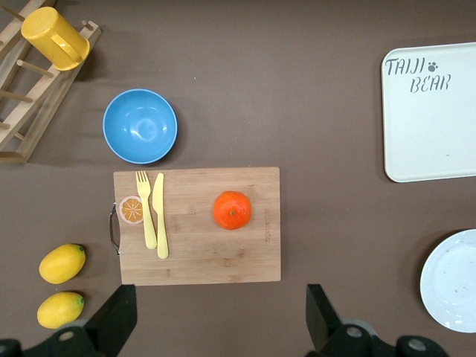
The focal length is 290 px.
How far is the wooden cutting board located at <209, 254> beyond where the jaws currently end, along the gripper axis? Tell me briefly.
Answer:
Around 41.4 centimetres to go.
Would a 70 centimetres advance of the TCP along its approach vector fall short of the orange located at <232, 206>? True or false?
Answer:
False.
Where is the wooden cutting board located at <209, 254> left-right relative to the gripper fingers, and how far? Tell me briefly.
Answer:
5.4 centimetres to the left, roughly.
